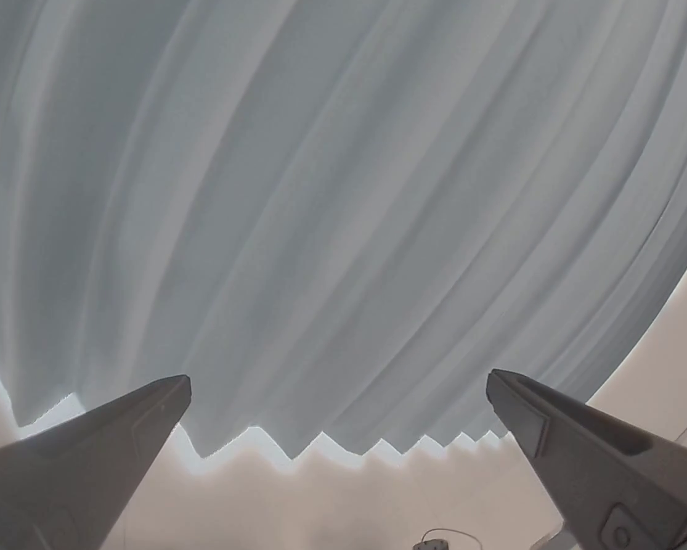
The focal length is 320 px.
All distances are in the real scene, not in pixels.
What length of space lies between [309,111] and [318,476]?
820 mm

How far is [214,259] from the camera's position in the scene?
41.3cm

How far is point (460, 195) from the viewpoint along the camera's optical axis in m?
0.482

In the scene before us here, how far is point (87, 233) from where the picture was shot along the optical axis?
345mm

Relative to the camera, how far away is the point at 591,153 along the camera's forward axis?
19.07 inches

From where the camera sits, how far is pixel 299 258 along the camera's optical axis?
0.441m

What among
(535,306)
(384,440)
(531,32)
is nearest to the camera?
(531,32)

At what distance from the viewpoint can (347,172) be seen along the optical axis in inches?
15.03

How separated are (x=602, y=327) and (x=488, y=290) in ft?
2.495

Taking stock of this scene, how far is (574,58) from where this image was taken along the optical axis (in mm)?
367

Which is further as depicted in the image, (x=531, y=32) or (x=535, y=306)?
(x=535, y=306)

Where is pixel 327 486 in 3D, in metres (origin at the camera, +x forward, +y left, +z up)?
(0.741, 0.037, -0.538)

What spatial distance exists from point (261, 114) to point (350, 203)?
0.152 metres

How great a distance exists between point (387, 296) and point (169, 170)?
0.403m

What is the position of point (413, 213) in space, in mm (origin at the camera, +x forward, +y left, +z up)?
(506, -115, 98)

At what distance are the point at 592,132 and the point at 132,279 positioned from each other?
0.786 m

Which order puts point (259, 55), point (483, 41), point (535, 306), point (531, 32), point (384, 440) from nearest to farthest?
point (259, 55), point (483, 41), point (531, 32), point (535, 306), point (384, 440)

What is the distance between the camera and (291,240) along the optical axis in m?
0.441

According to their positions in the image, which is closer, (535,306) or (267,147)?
(267,147)

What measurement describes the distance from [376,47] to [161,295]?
0.403m

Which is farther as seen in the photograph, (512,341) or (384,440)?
(384,440)

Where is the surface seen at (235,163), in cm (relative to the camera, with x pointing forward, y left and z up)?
(32.6, 12.1, 12.1)

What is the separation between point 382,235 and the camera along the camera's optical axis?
51.5 centimetres
